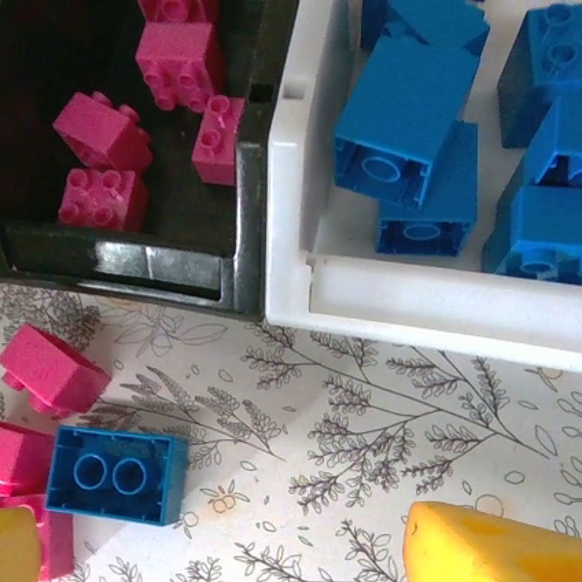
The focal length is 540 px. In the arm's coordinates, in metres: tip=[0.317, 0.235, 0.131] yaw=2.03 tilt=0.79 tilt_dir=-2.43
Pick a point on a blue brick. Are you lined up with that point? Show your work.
Blue brick: pixel (115, 475)
Spot straight below the gripper: (296, 517)
Offset right in the picture ≈ -0.063 m
Offset up in the picture ≈ 0.017 m
Picture right, in the arm's axes = (cos(yaw), sin(yaw)) = (cos(2.03), sin(2.03)) = (-0.443, 0.896)
Picture up, in the arm's axes = (-sin(yaw), cos(yaw)) = (-0.896, -0.443)
Move = offset right × picture right + offset up × picture up = -0.063 × (-0.443, 0.896) + 0.017 × (-0.896, -0.443) = (0.013, -0.064) m
New position = tip + move = (0.317, 0.235) + (0.013, -0.064) = (0.330, 0.171) m
Distance to move = √(0.013² + (-0.064)²) = 0.065 m
Lined up (within 0.02 m)? 0.065 ≥ 0.02, so no
